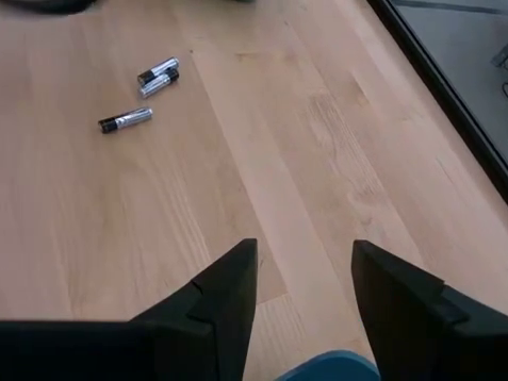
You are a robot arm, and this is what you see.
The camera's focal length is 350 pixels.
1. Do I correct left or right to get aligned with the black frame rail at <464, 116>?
Right, that's it.
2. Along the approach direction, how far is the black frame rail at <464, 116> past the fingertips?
33.8 cm in the pointing direction.
